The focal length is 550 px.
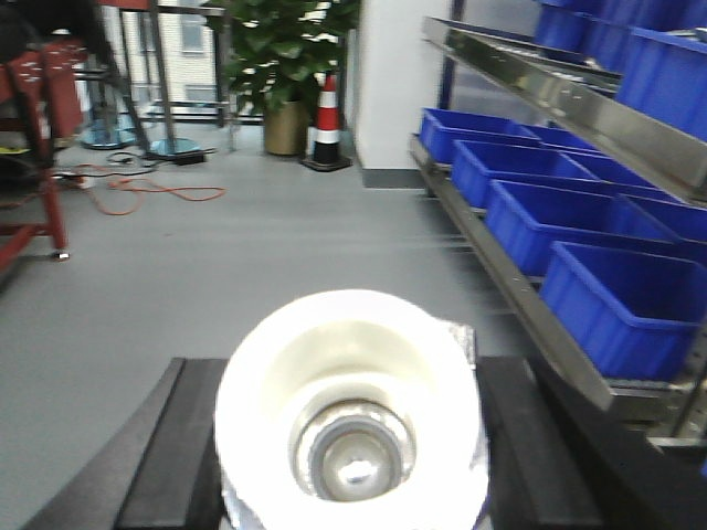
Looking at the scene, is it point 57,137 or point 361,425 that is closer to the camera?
point 361,425

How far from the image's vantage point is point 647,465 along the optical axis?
8.0 centimetres

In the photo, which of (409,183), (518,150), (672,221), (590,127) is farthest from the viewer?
(409,183)

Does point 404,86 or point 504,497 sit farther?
point 404,86

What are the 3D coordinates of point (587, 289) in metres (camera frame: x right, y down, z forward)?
(0.558, 0.097, 1.299)

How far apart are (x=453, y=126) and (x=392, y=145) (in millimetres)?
362

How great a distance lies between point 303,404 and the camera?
107 mm

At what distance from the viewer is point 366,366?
0.370 ft

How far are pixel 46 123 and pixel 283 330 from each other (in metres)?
2.139

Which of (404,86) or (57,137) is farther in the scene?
(404,86)

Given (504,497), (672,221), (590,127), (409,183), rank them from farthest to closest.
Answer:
(409,183) → (672,221) → (590,127) → (504,497)

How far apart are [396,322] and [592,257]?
4.848 ft

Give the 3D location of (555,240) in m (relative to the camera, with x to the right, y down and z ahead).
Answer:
(0.581, -0.025, 1.563)

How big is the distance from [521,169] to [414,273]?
61.1 centimetres

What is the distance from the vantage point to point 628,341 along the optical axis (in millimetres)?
1175

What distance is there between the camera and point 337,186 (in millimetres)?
2890

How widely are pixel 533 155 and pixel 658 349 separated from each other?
1.184 m

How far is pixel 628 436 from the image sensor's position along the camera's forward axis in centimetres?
9.0

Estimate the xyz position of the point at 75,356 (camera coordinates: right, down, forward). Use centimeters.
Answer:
(-83.6, 32.6, 167.6)

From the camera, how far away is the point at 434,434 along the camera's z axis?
0.323ft

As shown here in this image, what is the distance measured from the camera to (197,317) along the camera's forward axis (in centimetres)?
186.1

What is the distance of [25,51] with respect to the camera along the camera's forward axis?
1.820 meters

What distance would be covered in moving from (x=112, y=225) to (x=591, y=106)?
6.470 ft
